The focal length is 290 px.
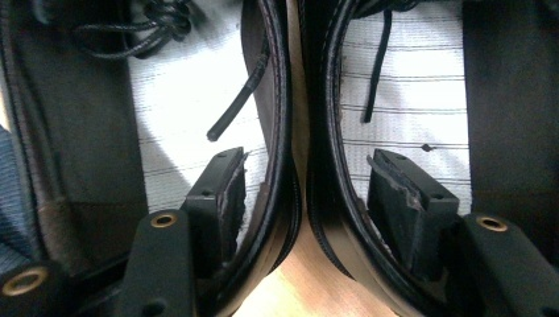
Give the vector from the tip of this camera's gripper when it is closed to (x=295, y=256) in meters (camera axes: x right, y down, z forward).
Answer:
(0.001, 0.048, 0.045)

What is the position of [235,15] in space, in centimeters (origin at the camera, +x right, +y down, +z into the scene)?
(-2.4, -7.9, 15.7)

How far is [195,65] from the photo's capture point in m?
0.16

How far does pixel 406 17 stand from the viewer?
166 millimetres

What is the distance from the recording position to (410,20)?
0.17m

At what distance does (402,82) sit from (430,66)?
1.9 centimetres

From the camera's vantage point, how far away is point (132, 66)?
0.15 m

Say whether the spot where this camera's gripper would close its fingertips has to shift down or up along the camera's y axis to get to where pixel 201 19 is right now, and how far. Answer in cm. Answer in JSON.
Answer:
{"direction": "up", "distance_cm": 8.4}

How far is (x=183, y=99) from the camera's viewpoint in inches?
6.30

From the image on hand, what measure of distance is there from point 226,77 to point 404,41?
10.5 centimetres

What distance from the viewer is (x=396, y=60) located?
16.6cm

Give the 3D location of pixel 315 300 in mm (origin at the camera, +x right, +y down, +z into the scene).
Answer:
(20, 78, 157)

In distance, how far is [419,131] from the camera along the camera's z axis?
0.16m

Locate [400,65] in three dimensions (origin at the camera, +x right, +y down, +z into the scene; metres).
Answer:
(0.070, -0.054, 0.166)

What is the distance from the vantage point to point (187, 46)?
16.1cm

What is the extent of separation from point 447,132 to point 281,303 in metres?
0.13

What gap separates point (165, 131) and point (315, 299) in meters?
0.12

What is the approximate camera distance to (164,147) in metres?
0.15

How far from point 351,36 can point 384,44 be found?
0.065 ft

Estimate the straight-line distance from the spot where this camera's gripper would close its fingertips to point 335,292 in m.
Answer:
0.08

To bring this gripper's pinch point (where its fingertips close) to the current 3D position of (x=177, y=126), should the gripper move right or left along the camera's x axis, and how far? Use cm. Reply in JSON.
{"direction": "left", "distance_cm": 6.4}
